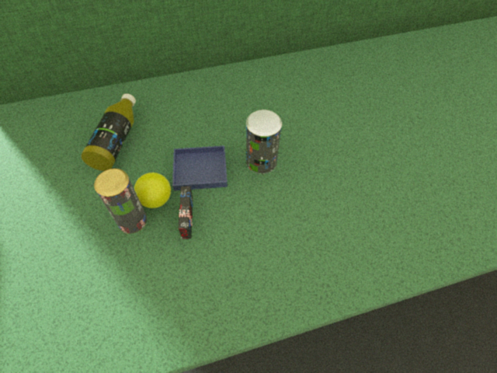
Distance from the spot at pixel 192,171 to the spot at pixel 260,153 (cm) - 15.3 centimetres
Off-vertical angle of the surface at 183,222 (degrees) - 90°
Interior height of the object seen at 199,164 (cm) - 1.4 centimetres
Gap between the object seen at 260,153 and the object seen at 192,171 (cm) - 4.3 centimetres
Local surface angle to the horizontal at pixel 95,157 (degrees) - 90°
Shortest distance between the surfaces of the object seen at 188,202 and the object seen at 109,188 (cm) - 6.7 centimetres
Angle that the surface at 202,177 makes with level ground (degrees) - 0°
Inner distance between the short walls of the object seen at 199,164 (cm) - 10.1 centimetres
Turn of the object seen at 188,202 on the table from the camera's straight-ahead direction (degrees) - 4°
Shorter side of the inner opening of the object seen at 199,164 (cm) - 9.0 centimetres
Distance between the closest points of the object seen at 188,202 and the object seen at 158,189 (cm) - 2.2 centimetres
